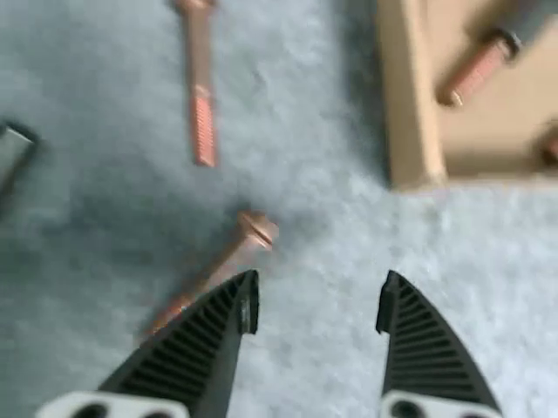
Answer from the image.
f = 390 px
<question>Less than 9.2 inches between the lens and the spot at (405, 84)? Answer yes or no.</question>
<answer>yes</answer>
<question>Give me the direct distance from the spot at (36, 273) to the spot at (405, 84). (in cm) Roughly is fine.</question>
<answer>~15 centimeters</answer>
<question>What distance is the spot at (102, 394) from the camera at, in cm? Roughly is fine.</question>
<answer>~7 centimeters</answer>
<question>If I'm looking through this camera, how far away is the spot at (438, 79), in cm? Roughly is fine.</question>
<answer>~16 centimeters</answer>
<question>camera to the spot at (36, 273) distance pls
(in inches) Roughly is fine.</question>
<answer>~6 inches</answer>
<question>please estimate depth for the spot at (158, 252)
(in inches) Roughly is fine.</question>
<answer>~6 inches</answer>
